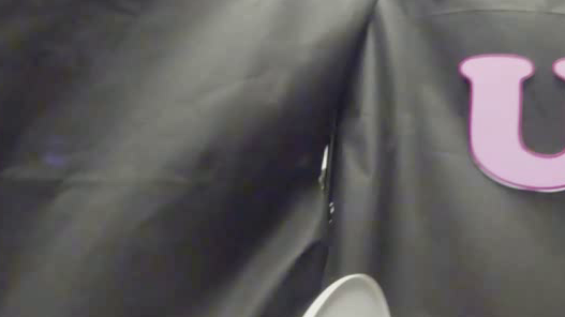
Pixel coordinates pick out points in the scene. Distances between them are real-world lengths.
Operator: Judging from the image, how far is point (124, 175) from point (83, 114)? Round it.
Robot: about 11 cm
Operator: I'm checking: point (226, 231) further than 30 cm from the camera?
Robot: yep
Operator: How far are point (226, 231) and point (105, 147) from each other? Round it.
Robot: about 22 cm
